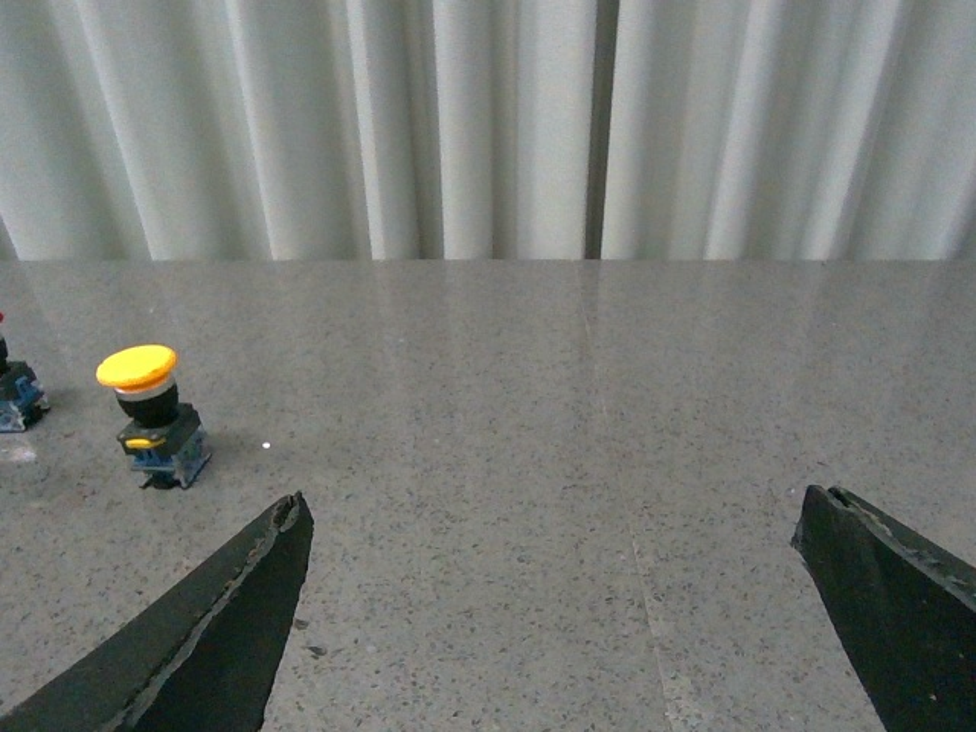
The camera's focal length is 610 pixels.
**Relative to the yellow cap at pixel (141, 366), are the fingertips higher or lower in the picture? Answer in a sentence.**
The fingertips are lower in the picture.

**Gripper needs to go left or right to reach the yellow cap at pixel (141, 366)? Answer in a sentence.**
Relative to my fingers, the yellow cap at pixel (141, 366) is on my left.

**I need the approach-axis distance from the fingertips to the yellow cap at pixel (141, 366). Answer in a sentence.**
Depth-wise, along the approach, the yellow cap at pixel (141, 366) lies in front of the fingers by 20 centimetres.

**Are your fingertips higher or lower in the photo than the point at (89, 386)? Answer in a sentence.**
The fingertips are lower in the photo.

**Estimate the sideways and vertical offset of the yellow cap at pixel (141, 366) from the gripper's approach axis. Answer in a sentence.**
To center the yellow cap at pixel (141, 366) on the tool axis, the gripper moves 19 centimetres to the left and 8 centimetres down.

